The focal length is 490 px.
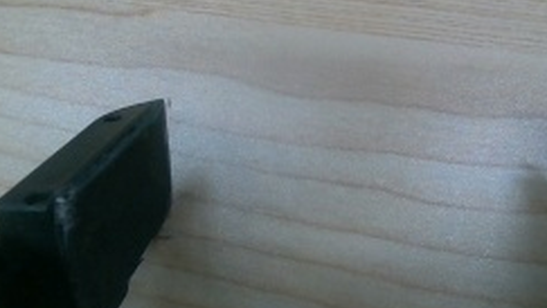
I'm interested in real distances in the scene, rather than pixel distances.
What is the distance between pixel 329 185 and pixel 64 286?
0.056 meters

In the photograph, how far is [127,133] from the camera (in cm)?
8.0

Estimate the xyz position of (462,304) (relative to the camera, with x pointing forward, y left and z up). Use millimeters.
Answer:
(93, -36, -29)

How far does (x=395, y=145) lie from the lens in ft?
0.349

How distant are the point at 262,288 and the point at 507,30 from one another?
85 mm

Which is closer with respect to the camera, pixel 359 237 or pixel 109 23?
pixel 359 237

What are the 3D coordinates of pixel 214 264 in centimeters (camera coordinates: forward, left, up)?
(10.0, 1.1, -2.1)

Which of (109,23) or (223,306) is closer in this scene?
(223,306)

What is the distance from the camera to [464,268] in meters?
0.095

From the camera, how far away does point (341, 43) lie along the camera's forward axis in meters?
0.118

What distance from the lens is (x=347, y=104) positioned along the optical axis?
4.37 inches

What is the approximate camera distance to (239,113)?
11.2 cm

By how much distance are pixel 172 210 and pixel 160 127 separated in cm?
2.2

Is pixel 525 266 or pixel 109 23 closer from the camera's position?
pixel 525 266

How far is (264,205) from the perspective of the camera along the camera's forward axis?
0.340 ft

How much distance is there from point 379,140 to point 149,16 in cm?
6.6

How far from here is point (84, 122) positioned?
11.5cm

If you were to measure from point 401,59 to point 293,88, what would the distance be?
2.7 cm

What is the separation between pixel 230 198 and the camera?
0.105 meters

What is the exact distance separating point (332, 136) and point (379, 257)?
1.10 inches

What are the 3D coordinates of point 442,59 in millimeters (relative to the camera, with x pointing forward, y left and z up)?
(113, -41, 23)
